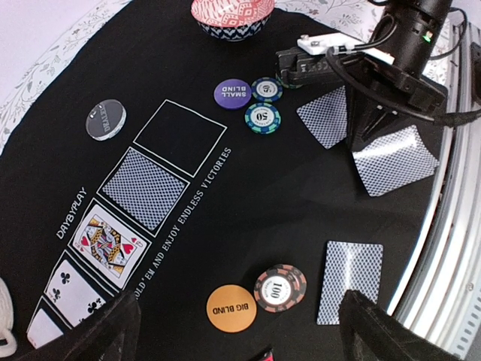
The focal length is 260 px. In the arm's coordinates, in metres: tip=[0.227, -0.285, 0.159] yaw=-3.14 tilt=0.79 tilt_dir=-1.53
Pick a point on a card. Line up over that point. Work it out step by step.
Card: pixel (106, 244)
Where the gripper would land: (245, 283)
Offset right in the image ~ -0.153 m
Offset up in the image ~ 0.032 m
Image right, in the arm's axes = (cos(yaw), sin(yaw)) = (cos(-3.14), sin(-3.14)) = (-1.000, -0.002)
Image up, in the arm's axes = (-sin(yaw), cos(yaw)) = (0.002, -1.000)
Move = offset right * image right + offset up * image up = -0.153 * (-1.000, -0.002) + 0.032 * (0.002, -1.000) = (0.153, -0.032) m
Goal = tip + move = (0.227, -0.285) + (0.153, -0.032) = (0.380, -0.317) m
Length of the move = sqrt(0.153**2 + (-0.032)**2) = 0.156 m
Lined up to begin with (within 0.02 m)? 0.156 >= 0.02, so no
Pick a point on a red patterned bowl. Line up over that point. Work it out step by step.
Red patterned bowl: pixel (231, 20)
Where the gripper would land: (245, 283)
Offset right in the image ~ -0.018 m
Offset up in the image ~ 0.364 m
Image right, in the arm's axes = (cos(yaw), sin(yaw)) = (cos(-3.14), sin(-3.14)) = (-1.000, -0.002)
Image up, in the arm's axes = (-sin(yaw), cos(yaw)) = (0.002, -1.000)
Move = offset right * image right + offset up * image up = -0.018 * (-1.000, -0.002) + 0.364 * (0.002, -1.000) = (0.019, -0.364) m
Goal = tip + move = (0.227, -0.285) + (0.019, -0.364) = (0.246, -0.649) m
Length of the move = sqrt(0.019**2 + (-0.364)**2) = 0.364 m
Lined up to begin with (within 0.02 m)? 0.364 >= 0.02, so no
